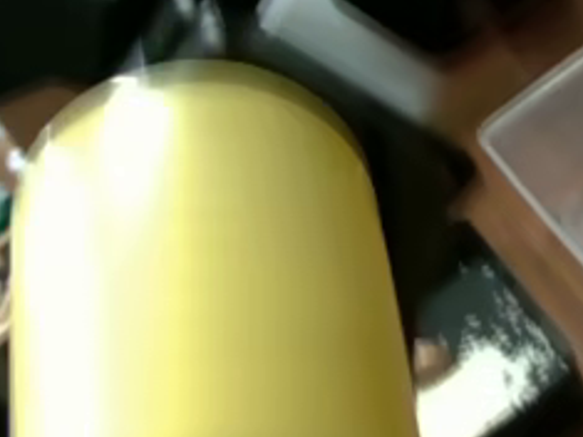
[request] How much distance separates the camera from point (370, 428)?
1. 218 millimetres
2. 116 millimetres
[reply] 2.
[request] Range to point (378, 182)?
1. 88 millimetres
2. 838 millimetres
3. 396 millimetres
4. 187 millimetres
[reply] 4.
[request] Out of point (393, 254) and point (174, 252), which one is the farther away?
1. point (393, 254)
2. point (174, 252)
[reply] 1.
[request] I want the one farther from the camera, point (174, 269) or point (259, 108).
1. point (174, 269)
2. point (259, 108)
[reply] 2.
[request] Depth of point (542, 172) from the viewer?
1. 462 millimetres
2. 1044 millimetres
3. 695 millimetres
[reply] 3.
[request] Report the point-to-point distance between point (370, 428) and point (393, 254).
1. 19 millimetres
2. 67 millimetres
3. 36 millimetres
4. 10 millimetres
[reply] 2.
